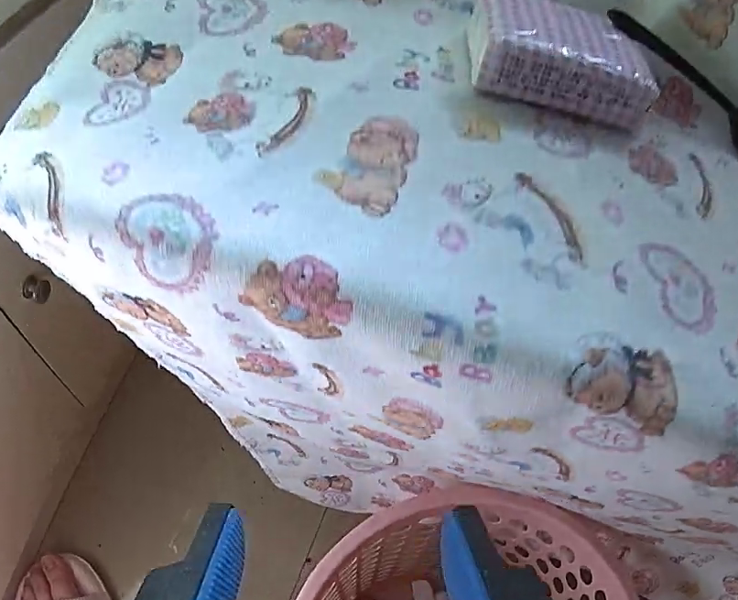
Input: Need depth of the spot at pixel (64, 75) from the camera.
Output: 7.6 in.
Input: which one is more distant the spot at pixel (184, 185) or the spot at pixel (126, 463)
Output: The spot at pixel (126, 463).
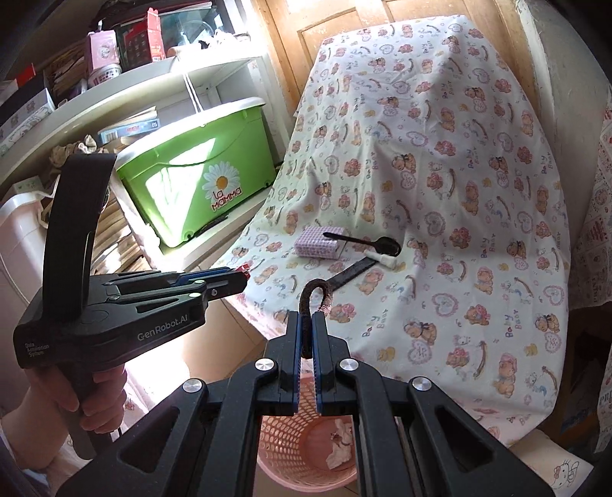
Input: Need depth of the spot at pixel (385, 367) from the camera.
Output: 8.0 in.
Input: which one is more distant the spot at pixel (150, 125) or the spot at pixel (438, 383)
Output: The spot at pixel (150, 125).
